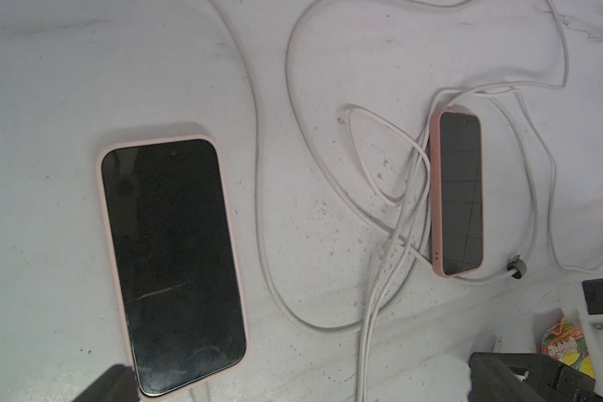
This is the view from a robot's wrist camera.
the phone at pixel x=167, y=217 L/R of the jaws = left
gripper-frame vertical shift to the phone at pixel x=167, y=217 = 37 mm down
